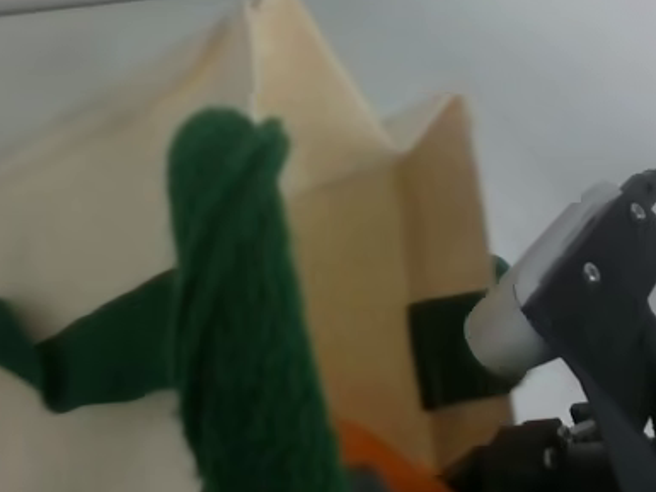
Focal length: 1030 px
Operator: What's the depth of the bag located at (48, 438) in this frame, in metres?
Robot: 0.450 metres
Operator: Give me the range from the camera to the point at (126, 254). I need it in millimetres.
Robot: 451 millimetres
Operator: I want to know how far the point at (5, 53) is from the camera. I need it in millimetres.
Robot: 509 millimetres
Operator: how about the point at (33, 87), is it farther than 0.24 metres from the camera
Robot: yes
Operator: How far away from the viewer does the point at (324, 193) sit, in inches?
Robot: 17.8 inches
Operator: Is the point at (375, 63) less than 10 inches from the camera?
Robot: no
